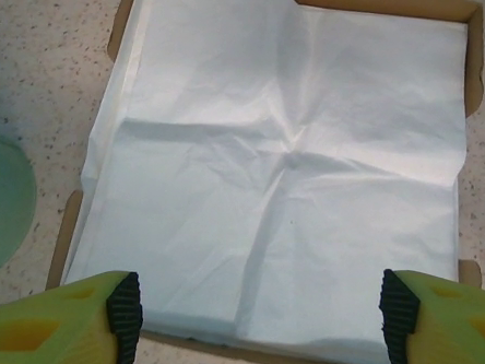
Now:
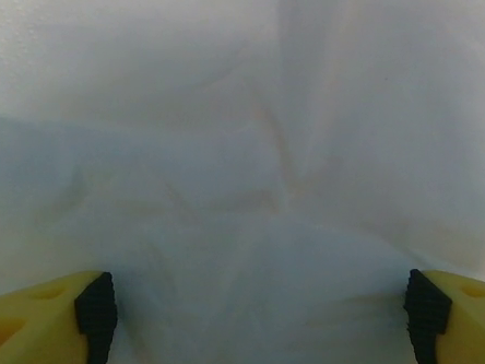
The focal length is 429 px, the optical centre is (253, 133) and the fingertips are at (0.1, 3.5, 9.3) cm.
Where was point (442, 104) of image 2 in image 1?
[353, 98]
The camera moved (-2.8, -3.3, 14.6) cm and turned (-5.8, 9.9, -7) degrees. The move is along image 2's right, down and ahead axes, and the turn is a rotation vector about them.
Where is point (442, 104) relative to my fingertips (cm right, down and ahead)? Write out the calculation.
Match in image 1: (353, 98)
Lens distortion: small
Without the rotation = (353, 98) rotated by (5.8, -9.9, 7) degrees = (284, 63)
Shift in x = 284 - 442 = -158 px
Pixels from centre = 284 - 253 = 31 px
Depth = (focal length × move right - pixels from centre × move ahead) / shift = (429 × (-2.8) - 31 × 14.6) / (-158) = (-1201.2 - 452.6) / (-158) = -1653.8 / (-158) = 10.5 cm
Right of the camera = (x - centre x) × depth / focal length = (442 - 253) × 10.5 / 429 = 4.6 cm
Down from the camera = (y - centre y) × depth / focal length = (104 - 133) × 10.5 / 429 = -0.7 cm
Offset = (right, down, depth) - fingertips = (4.6, -0.7, 10.5) - (0.1, 3.5, 9.3) = (4.5, -4.2, 1.2) cm
Between the fingers? no
